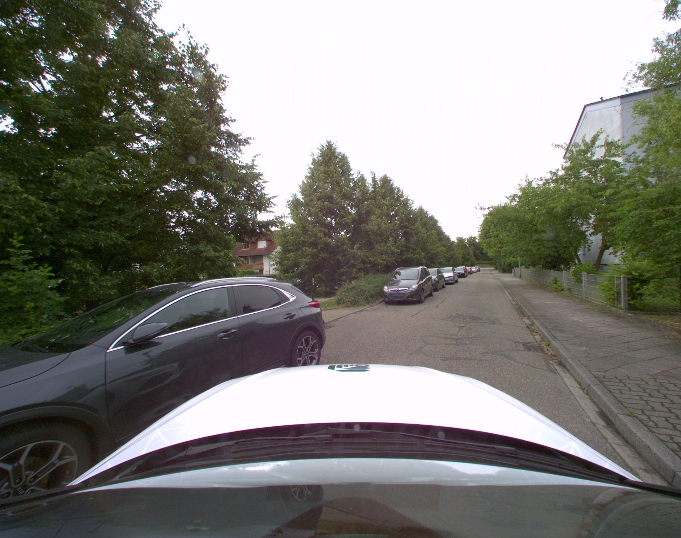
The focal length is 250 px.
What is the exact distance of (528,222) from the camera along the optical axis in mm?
16285

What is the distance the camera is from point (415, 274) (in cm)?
1371

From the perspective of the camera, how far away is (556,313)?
7192mm

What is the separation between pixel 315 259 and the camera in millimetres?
14522

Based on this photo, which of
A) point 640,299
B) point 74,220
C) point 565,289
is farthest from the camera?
point 565,289

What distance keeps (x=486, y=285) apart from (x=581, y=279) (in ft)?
31.0

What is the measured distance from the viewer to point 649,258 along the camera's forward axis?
18.1 feet

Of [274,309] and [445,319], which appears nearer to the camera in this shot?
[274,309]

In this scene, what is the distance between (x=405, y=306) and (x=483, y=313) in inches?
117

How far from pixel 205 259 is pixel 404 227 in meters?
19.6

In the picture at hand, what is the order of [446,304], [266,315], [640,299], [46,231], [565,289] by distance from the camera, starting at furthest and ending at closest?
[565,289] → [446,304] → [640,299] → [46,231] → [266,315]

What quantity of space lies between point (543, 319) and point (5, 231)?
10.9 meters

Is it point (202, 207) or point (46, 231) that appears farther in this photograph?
point (202, 207)

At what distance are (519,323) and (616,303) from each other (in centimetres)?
256

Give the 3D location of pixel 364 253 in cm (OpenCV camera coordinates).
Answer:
(117, -84, 1533)

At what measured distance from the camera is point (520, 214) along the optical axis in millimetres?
14666

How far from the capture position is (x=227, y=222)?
7.63 meters

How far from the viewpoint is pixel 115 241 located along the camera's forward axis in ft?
16.7

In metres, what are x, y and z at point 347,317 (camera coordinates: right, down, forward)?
(0.09, 1.67, 8.64)

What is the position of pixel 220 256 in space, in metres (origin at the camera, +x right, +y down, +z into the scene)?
(-3.03, -0.26, 6.21)

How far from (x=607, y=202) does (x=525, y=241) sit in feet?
12.3

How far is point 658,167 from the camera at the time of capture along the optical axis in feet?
14.5

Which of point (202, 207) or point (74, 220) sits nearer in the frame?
point (74, 220)
